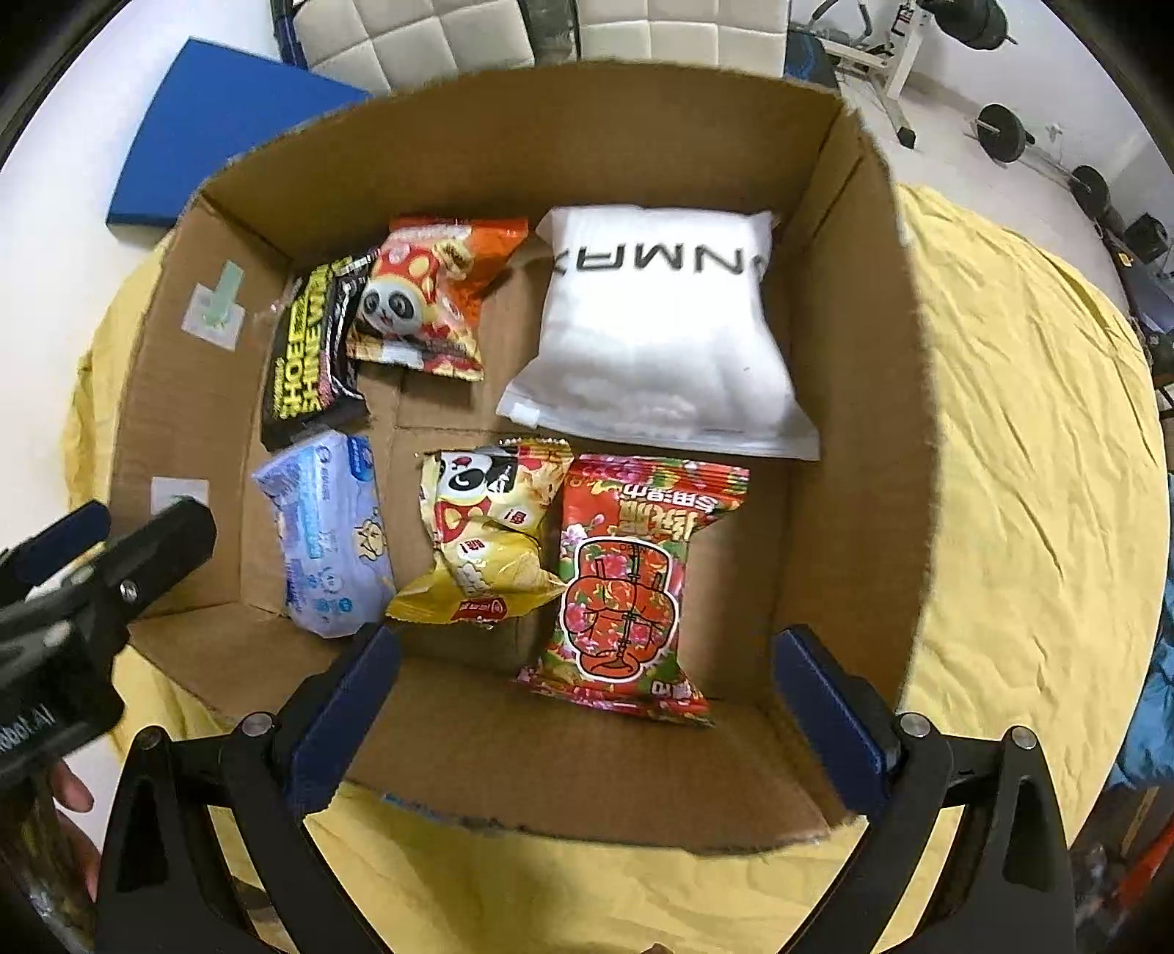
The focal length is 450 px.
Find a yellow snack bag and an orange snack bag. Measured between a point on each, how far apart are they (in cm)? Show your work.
Yellow snack bag: at (486, 498), depth: about 18.1 cm
Orange snack bag: at (417, 316), depth: about 18.9 cm
Offset across the image: about 9.2 cm
Depth offset = 18.9 - 18.1 = 0.8 cm
Total distance = sqrt(offset across the image^2 + depth offset^2) = sqrt(9.2^2 + 0.8^2) = 9.2 cm
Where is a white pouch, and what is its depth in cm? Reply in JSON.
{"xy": [658, 349], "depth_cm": 15.8}
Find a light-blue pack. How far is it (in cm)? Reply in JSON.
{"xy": [320, 485], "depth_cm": 19.2}
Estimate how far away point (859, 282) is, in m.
0.130
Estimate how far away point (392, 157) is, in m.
0.164
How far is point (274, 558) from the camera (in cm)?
23.6
